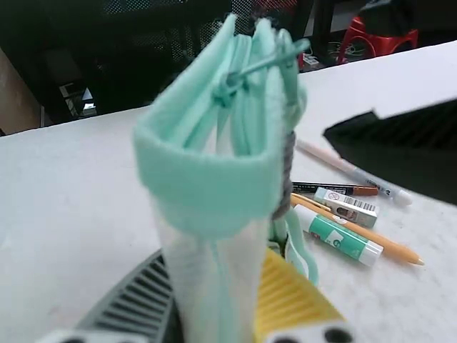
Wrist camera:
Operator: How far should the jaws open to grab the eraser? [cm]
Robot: About 2.0 cm.
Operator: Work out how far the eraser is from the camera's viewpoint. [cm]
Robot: About 29.9 cm.
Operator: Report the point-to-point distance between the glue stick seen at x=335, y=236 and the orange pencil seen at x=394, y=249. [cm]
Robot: About 4.7 cm.
